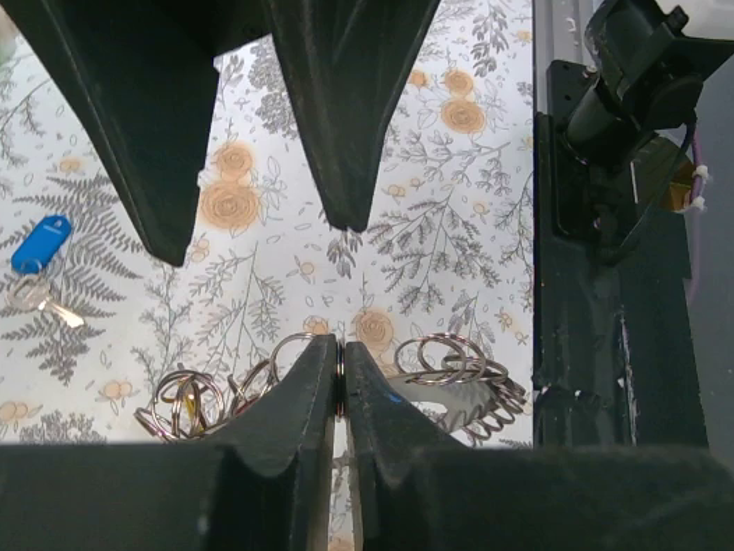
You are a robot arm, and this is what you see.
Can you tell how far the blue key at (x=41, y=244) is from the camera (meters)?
Its depth is about 0.360 m.
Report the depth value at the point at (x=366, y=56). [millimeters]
Its depth is about 131 mm.
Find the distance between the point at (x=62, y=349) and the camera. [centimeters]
Around 33.4 cm.
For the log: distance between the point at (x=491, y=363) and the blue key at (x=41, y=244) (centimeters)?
The distance is about 31.7 cm.
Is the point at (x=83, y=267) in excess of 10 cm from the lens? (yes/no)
Yes.
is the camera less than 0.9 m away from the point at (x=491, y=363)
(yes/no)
Yes.
